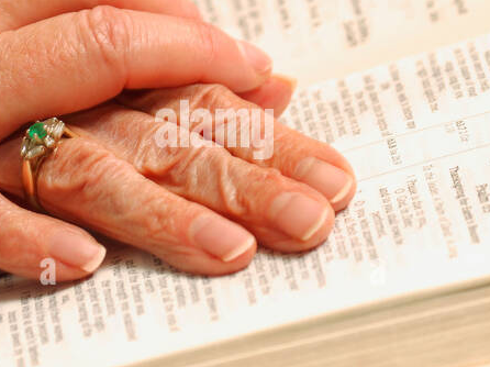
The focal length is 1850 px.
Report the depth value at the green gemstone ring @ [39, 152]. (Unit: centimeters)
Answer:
43.0 centimeters.
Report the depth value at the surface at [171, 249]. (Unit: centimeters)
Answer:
41.4 centimeters.
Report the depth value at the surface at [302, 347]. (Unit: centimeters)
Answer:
40.2 centimeters.
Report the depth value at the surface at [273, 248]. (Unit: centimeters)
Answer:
41.7 centimeters.
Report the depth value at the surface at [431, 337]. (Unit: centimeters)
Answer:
40.1 centimeters.
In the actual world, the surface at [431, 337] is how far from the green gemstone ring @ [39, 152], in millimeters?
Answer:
101 millimeters.
